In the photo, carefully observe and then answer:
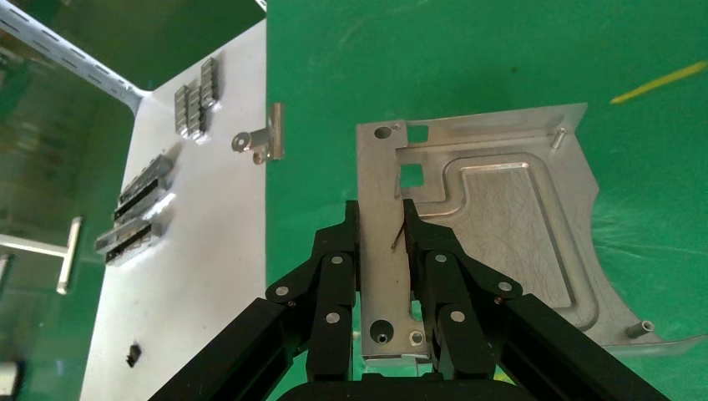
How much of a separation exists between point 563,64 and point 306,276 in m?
0.265

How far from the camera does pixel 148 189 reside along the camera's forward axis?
440 millimetres

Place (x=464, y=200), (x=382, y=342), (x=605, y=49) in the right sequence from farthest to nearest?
(x=605, y=49), (x=464, y=200), (x=382, y=342)

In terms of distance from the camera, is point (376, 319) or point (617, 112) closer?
point (376, 319)

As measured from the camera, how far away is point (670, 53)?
0.805 ft

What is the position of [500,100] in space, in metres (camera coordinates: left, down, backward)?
(-0.113, -0.081, -0.282)

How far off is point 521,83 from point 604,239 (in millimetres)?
131

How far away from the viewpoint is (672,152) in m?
0.225

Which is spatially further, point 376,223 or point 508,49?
point 508,49

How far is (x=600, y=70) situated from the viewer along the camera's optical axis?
0.852 feet

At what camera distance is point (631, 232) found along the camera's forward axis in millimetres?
219

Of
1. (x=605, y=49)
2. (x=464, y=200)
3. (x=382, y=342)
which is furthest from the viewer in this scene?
(x=605, y=49)

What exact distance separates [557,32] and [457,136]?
16.3 centimetres

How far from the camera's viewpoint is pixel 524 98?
27.5cm

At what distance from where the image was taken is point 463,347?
0.284ft

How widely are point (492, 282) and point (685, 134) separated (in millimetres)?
212

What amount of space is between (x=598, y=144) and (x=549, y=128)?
0.076 metres

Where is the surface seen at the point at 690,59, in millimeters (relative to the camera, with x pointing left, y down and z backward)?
(-222, -96, -239)

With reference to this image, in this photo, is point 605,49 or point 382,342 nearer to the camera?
point 382,342

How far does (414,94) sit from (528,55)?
3.67 inches

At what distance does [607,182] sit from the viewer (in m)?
0.233

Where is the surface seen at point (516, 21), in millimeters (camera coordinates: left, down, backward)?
(-135, -153, -301)

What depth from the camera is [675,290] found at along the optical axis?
201 mm
